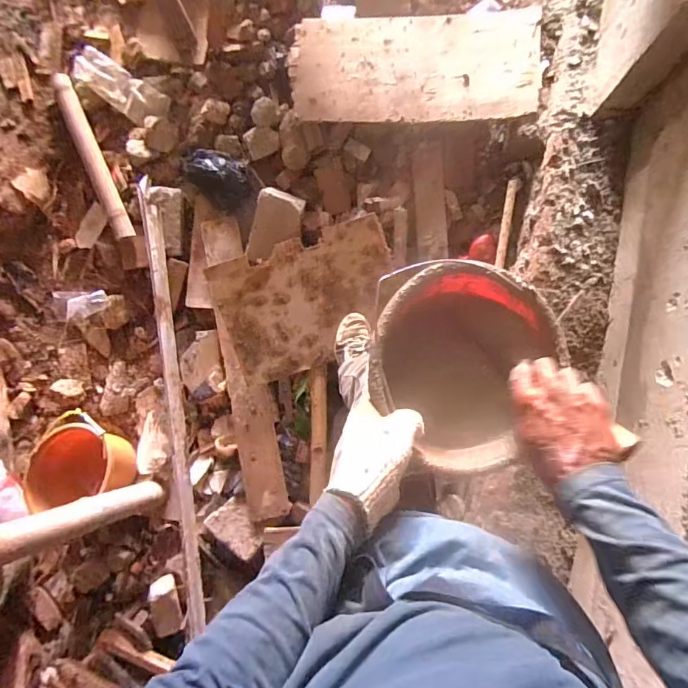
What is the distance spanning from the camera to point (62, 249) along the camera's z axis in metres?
1.478

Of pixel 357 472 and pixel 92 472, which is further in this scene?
pixel 92 472

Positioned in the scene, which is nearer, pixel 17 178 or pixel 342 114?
pixel 342 114

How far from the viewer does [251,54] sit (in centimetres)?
141.6

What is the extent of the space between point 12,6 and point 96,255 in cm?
81.2

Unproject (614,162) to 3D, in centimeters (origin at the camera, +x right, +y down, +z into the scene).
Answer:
(62.2, -41.8, 105.4)

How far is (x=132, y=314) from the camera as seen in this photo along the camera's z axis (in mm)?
1498

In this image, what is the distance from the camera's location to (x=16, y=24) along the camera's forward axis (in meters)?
1.432

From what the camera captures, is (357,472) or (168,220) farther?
(168,220)

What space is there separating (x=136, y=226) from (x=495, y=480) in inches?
50.09

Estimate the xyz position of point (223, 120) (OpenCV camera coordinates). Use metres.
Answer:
(-0.382, -0.706, 1.449)

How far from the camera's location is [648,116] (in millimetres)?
966

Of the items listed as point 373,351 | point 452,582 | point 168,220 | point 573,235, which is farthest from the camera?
point 168,220

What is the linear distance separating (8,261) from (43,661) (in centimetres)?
124.7

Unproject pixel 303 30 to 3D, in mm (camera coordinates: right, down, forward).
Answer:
(-119, -911, 1333)

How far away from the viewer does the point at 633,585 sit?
0.364m

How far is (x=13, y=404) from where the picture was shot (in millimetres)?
1464

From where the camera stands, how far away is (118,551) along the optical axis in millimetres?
1533

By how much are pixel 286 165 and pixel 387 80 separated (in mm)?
364

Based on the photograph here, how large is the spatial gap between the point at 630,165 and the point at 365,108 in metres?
0.684

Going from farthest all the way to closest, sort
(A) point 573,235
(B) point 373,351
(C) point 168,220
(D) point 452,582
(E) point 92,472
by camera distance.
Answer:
(C) point 168,220
(E) point 92,472
(A) point 573,235
(B) point 373,351
(D) point 452,582

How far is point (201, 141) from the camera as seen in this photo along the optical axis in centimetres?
146.2

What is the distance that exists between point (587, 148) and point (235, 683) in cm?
123.0
